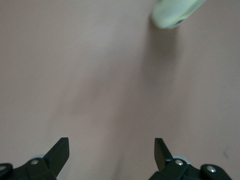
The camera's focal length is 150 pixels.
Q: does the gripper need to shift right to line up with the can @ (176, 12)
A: yes
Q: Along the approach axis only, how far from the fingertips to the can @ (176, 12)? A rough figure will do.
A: about 0.10 metres
